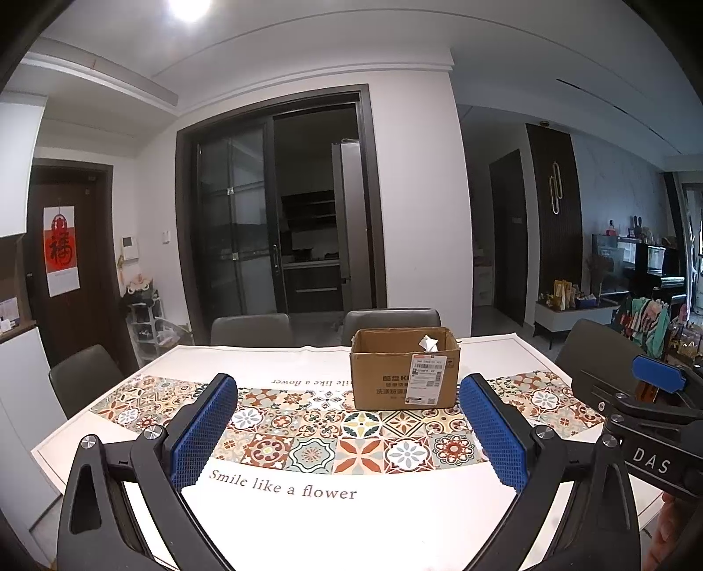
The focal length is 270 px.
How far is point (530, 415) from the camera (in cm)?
46.0
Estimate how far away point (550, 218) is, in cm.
212.2
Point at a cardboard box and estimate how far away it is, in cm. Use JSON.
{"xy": [404, 374], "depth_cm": 54.4}
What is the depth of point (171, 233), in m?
1.78
